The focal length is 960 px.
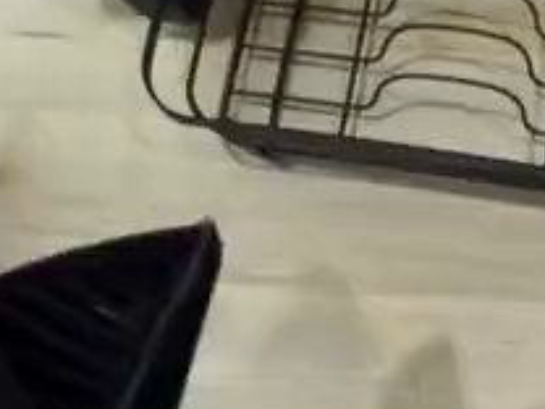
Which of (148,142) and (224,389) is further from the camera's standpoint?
(148,142)

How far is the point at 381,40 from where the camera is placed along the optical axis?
527 mm

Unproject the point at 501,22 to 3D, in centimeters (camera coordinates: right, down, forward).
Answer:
(12.8, -10.2, 51.9)

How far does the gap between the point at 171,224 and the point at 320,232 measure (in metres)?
0.080

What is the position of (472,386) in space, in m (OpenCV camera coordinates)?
(0.101, 0.092, 0.478)

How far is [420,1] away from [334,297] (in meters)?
0.173

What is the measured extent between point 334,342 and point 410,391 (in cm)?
4.6

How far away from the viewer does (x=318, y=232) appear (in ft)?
1.670

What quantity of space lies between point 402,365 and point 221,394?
0.301 feet

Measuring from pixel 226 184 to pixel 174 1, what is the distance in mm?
101

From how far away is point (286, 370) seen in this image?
1.625ft

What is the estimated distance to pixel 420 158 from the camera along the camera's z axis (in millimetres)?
464

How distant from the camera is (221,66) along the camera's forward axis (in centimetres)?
54.0

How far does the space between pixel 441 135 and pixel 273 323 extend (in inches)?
5.24

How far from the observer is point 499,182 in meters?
0.492

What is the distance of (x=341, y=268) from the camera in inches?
19.79

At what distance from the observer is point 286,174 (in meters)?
0.519

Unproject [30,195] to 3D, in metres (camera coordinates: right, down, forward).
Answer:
(-0.127, -0.006, 0.539)

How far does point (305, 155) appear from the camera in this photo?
0.519 meters
